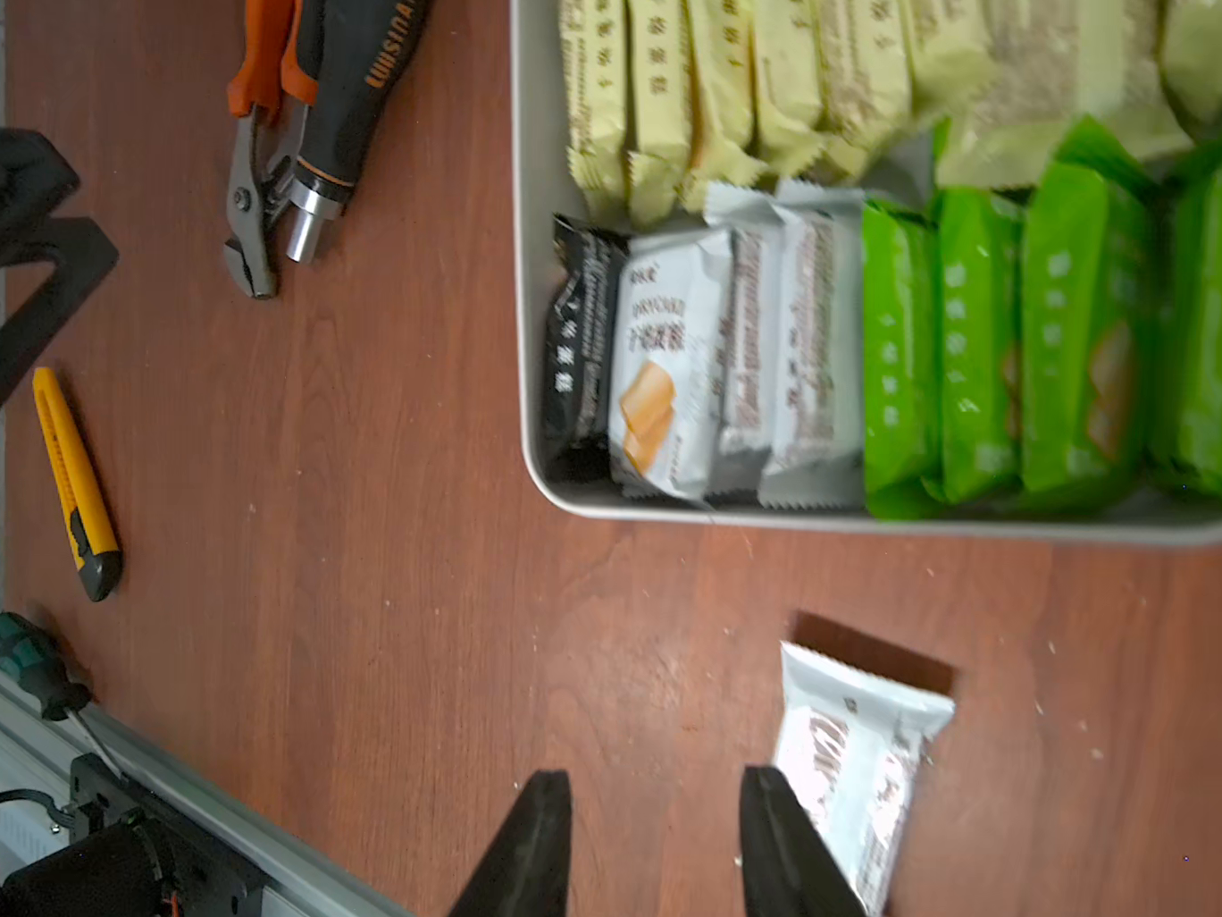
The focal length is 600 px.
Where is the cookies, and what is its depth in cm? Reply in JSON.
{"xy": [898, 327], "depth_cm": 15.3}
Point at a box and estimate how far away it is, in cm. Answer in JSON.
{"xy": [523, 216], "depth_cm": 19.2}
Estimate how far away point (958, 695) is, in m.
0.19
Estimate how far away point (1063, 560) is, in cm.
17.8
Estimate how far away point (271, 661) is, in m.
0.34
